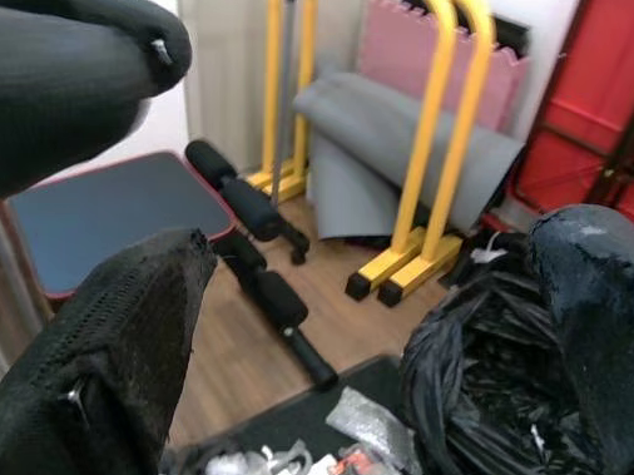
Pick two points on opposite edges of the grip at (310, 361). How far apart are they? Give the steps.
Real size: about 16.1 cm
Endpoints: (283, 330), (331, 385)
Apparent size = sqrt((331 - 283)^2 + (385 - 330)^2) = 73 px
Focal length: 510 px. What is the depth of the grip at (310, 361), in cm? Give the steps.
Distance = focal length * real size / apparent size = 510 * 16.1 / 73 = 112.5 cm
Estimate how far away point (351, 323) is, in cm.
124.8
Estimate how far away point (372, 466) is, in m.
0.923
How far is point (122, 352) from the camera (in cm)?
6.6
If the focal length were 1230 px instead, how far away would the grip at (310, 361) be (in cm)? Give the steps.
Distance = focal length * real size / apparent size = 1230 * 16.1 / 73 = 271.3 cm
